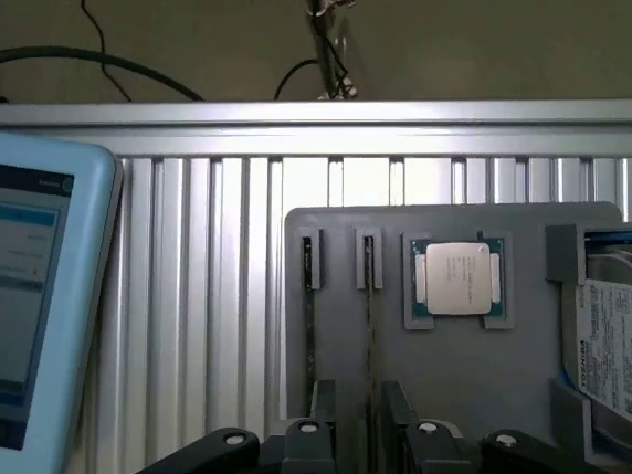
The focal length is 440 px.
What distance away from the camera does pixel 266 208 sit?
28.4cm

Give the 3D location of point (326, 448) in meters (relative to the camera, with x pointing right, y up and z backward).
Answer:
(0.002, -0.044, -0.090)

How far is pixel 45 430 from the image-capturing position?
0.253m

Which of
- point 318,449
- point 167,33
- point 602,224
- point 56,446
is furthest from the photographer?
point 167,33

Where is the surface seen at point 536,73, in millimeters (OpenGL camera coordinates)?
(586, 435, -1127)

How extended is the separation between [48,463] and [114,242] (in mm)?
133

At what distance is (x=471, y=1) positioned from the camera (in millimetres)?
1153

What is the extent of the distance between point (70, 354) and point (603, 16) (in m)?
1.420

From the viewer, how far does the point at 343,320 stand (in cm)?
27.2

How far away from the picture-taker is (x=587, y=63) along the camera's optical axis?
1118 millimetres

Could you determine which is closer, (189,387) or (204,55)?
(189,387)

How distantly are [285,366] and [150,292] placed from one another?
0.101 meters

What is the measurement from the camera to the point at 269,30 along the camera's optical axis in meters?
1.182

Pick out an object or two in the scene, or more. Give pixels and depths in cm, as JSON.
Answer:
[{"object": "gray tray", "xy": [459, 385], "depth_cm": 26.6}]

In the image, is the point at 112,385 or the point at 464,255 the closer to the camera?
the point at 464,255

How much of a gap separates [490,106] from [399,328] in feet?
0.502

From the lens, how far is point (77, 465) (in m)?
0.287

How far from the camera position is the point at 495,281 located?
0.254m
